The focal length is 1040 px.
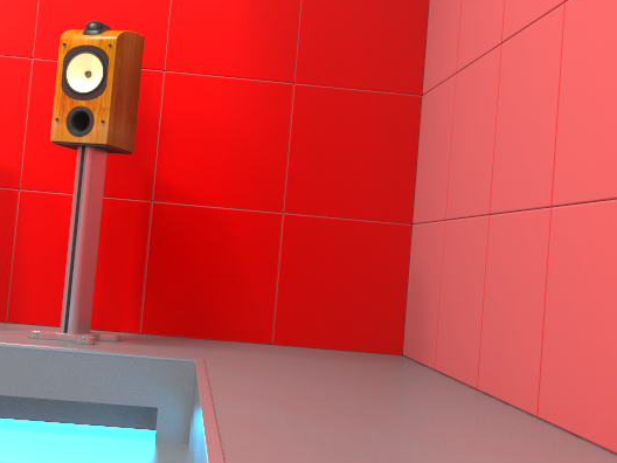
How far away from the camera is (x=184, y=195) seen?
12.8ft

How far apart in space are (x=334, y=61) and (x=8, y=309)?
1.55 m

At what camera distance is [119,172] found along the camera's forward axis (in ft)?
12.7

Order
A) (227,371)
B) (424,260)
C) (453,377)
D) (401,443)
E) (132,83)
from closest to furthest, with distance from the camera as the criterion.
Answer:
(401,443)
(227,371)
(453,377)
(132,83)
(424,260)

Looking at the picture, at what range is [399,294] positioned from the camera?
4.00m

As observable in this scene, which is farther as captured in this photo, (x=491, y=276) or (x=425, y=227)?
(x=425, y=227)

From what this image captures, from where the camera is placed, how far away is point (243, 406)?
2235 millimetres

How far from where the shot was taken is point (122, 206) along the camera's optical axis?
3.87 meters

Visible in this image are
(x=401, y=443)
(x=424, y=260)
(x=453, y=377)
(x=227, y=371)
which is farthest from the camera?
(x=424, y=260)

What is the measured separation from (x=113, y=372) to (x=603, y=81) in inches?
64.7

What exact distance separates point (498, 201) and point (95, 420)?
1.42 m

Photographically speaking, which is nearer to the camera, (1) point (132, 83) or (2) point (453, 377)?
(2) point (453, 377)

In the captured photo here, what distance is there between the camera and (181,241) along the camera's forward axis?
390 cm

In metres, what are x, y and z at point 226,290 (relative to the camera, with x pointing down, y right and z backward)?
(0.22, -0.31, -3.92)

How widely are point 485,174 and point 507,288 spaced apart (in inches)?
16.9

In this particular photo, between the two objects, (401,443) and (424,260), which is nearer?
(401,443)

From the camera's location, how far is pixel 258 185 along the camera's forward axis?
12.9 ft

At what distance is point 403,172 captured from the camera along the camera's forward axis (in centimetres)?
401

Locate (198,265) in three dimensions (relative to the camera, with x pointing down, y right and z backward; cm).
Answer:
(13, -42, -391)

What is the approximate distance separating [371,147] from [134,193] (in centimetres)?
92

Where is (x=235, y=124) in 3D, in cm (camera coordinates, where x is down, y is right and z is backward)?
(-41, -28, -393)

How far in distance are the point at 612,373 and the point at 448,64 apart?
1775 millimetres

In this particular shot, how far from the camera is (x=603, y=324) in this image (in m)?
2.17
